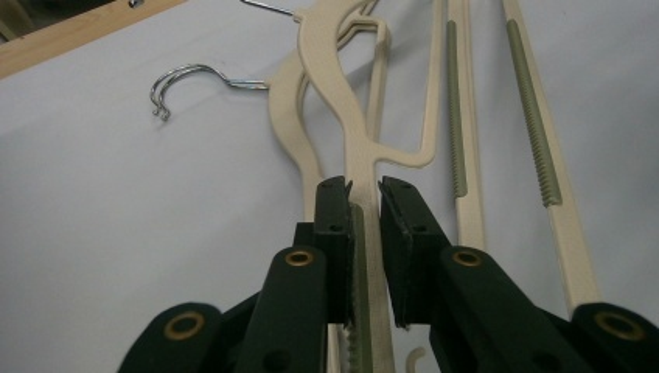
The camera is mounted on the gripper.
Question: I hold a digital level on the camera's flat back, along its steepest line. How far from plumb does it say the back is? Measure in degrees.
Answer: 58°

